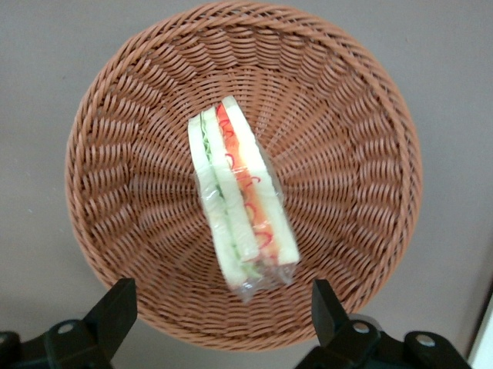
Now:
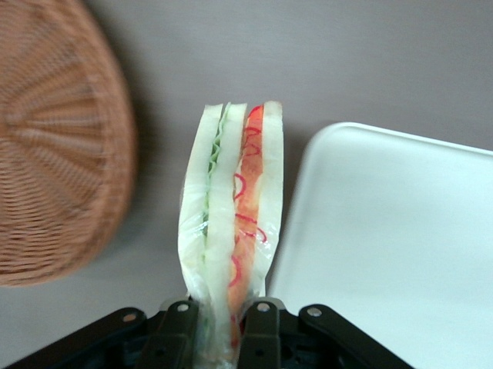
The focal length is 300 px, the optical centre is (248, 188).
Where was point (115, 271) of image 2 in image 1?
hidden
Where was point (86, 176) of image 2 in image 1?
[322, 235]
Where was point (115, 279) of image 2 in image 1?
hidden
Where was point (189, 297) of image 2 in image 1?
on the gripper
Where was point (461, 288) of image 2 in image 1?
out of view
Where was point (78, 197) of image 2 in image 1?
[308, 255]
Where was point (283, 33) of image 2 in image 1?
out of view
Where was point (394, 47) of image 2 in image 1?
out of view
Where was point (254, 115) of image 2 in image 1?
moved
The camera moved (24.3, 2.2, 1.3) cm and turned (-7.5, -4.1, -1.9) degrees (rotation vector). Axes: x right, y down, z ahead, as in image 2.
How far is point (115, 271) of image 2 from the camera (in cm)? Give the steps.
In image 1: hidden, so can't triangulate
Depth ~ 32.6 cm
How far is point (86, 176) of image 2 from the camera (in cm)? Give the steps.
In image 1: (322, 235)
Lens distortion: small
Without the rotation = (322, 235) rotated by (7.5, 4.1, 1.9) degrees = (343, 199)
Shift in x = 343 - 86 = 257 px
Pixels from centre = 343 - 248 = 95 px
Depth = (focal length * move right - pixels from centre * move ahead) / shift = (300 * 24.3 - 95 * 1.3) / 257 = (7290 - 123.5) / 257 = 7166.5 / 257 = 27.9 cm
